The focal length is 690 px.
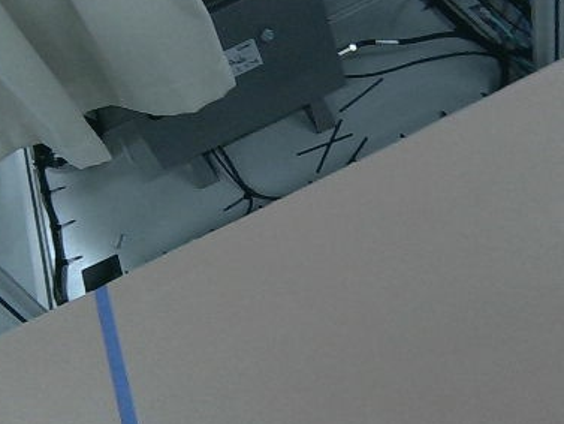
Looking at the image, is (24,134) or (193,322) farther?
(24,134)

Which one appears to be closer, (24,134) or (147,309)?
(147,309)

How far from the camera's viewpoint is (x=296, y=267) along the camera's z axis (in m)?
0.46

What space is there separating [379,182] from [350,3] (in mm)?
1576

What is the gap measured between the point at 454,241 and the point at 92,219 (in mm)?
1388

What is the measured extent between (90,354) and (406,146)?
0.27 m

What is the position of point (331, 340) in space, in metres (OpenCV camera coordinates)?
(0.030, 0.079, 0.422)

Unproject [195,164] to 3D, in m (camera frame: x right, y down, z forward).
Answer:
(-0.202, -0.111, 1.627)

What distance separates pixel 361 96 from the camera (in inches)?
67.13

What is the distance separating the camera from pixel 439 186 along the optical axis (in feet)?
1.54

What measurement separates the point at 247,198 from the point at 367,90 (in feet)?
1.35

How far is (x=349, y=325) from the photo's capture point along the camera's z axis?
424 millimetres

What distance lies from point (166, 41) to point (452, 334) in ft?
2.29

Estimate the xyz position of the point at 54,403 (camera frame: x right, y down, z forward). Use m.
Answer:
(-0.149, 0.126, 0.454)

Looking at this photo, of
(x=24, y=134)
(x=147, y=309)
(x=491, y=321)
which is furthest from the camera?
(x=24, y=134)

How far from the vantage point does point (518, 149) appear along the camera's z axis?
47.0 cm

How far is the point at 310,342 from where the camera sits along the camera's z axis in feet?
1.40

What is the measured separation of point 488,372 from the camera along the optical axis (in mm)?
380

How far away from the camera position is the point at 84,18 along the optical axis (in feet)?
3.12

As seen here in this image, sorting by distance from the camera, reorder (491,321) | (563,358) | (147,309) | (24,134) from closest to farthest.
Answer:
(563,358)
(491,321)
(147,309)
(24,134)

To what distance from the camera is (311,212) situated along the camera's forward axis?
0.49 meters

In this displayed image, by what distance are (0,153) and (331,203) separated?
773 mm

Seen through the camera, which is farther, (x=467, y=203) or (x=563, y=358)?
(x=467, y=203)
